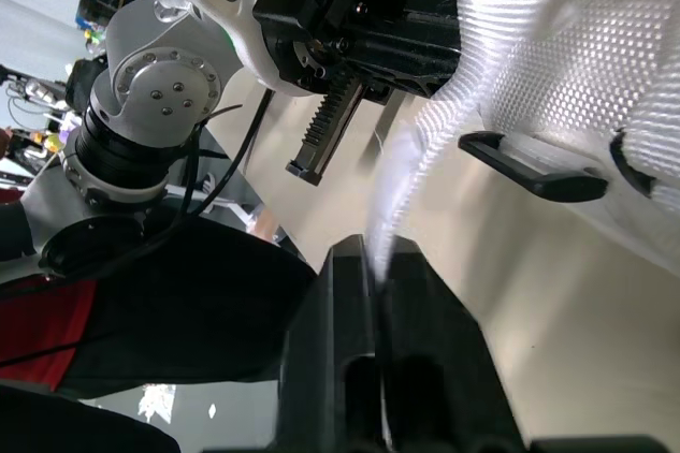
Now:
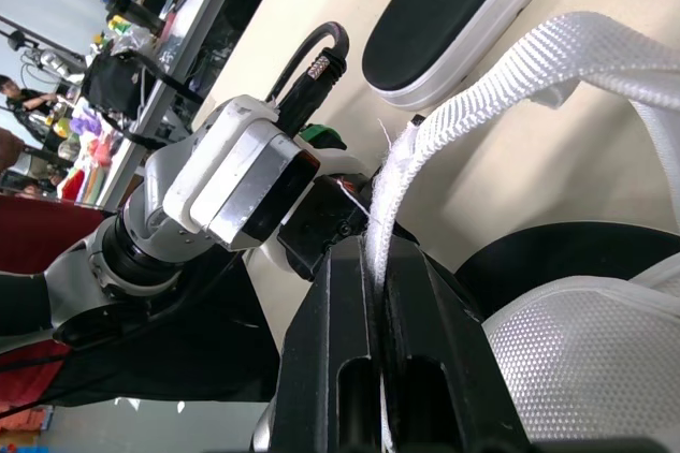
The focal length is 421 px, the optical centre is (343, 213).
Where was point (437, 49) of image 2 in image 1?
out of view
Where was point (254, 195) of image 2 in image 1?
out of view
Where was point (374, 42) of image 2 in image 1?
out of view
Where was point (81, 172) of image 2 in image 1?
hidden
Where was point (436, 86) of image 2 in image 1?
out of view
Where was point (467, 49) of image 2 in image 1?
out of view
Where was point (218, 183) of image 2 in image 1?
out of view
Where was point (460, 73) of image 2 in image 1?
out of view
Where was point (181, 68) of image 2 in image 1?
hidden
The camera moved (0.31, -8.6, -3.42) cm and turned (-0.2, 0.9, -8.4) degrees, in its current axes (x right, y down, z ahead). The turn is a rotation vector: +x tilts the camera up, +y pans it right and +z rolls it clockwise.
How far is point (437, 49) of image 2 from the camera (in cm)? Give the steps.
In image 1: out of view, so can't triangulate
Depth by eye ≈ 22.9 cm
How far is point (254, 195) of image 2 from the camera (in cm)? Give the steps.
In image 1: out of view, so can't triangulate
Depth by eye ≈ 13.5 cm
